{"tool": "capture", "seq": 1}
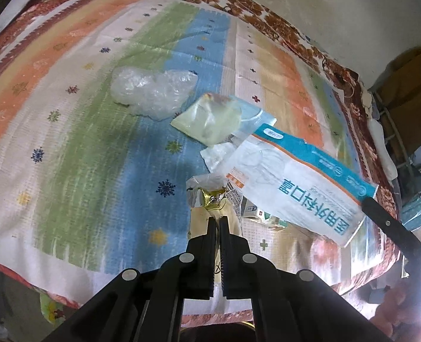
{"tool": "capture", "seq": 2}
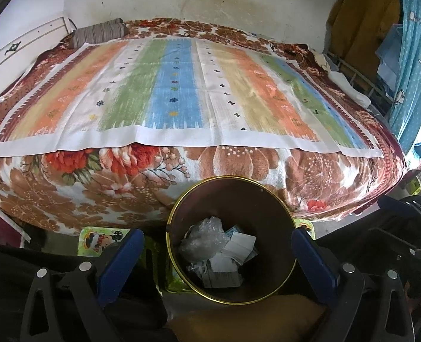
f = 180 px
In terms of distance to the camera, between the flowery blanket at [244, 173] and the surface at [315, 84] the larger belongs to the surface at [315, 84].
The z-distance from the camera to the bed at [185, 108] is 39.0cm.
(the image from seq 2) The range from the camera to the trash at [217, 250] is 39.1cm.
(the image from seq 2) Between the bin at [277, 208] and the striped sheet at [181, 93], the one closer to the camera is the bin.
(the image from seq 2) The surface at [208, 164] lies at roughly 33.8cm from the camera.
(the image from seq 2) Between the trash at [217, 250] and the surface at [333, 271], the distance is 36.3cm.
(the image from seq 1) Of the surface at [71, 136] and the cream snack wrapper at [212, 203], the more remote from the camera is the surface at [71, 136].
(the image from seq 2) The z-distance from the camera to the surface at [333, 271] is 5.8cm.
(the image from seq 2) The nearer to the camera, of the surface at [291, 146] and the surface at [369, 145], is the surface at [291, 146].
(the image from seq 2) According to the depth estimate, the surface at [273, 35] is 105.7cm from the camera.
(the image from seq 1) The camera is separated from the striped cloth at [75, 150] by 18.2cm.
